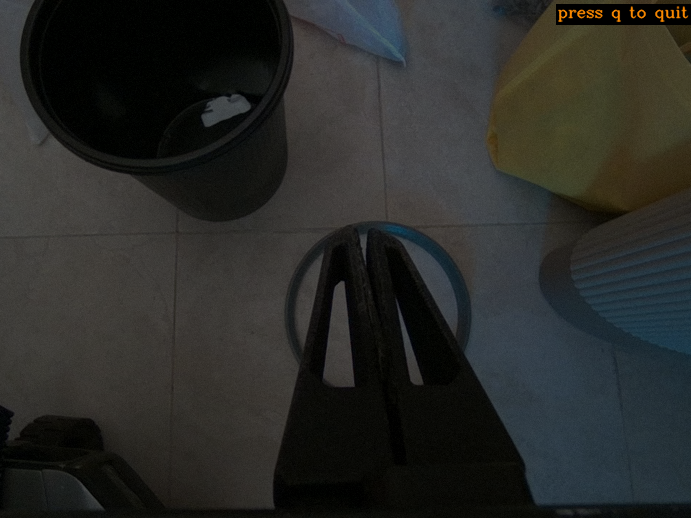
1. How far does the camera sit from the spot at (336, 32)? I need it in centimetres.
70.4 cm
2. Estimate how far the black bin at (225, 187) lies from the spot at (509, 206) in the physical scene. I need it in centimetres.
41.3 cm
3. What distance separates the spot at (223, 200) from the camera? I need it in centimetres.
55.1 cm
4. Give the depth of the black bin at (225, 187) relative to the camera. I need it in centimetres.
49.9 cm
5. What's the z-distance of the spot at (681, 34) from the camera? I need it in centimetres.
46.9 cm
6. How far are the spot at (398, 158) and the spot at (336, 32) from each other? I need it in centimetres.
22.2 cm
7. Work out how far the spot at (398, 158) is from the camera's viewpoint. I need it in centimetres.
68.5 cm
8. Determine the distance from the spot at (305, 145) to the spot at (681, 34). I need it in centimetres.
46.2 cm
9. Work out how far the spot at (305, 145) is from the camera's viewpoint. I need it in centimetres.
68.7 cm
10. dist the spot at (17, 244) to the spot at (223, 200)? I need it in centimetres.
35.3 cm
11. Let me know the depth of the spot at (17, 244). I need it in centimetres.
64.6 cm
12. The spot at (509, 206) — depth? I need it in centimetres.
67.8 cm
